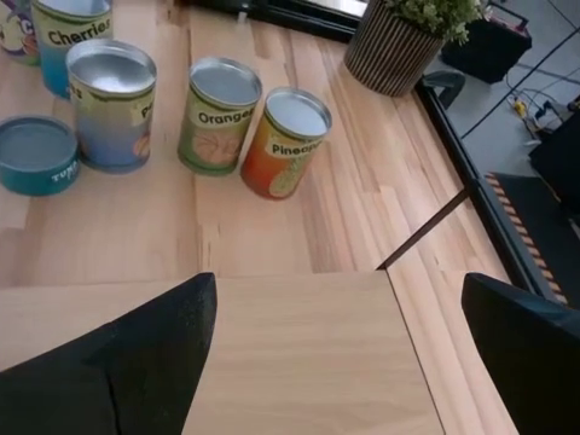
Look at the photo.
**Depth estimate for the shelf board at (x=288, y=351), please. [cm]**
29.6 centimetres.

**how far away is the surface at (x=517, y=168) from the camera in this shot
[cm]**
236.8 centimetres.

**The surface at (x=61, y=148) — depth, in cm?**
34.8 centimetres.

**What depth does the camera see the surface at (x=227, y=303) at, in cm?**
30.1 centimetres.

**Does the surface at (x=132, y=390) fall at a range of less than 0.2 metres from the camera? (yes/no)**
Yes.

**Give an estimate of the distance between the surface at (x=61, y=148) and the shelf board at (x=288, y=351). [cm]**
26.0 centimetres.

